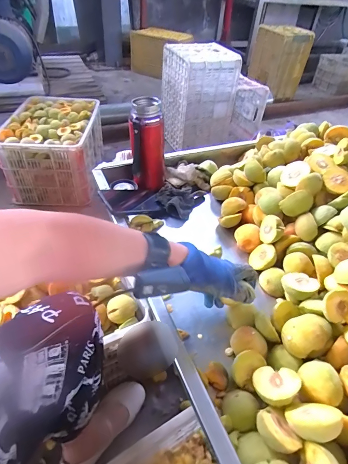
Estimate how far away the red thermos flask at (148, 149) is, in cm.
69.1
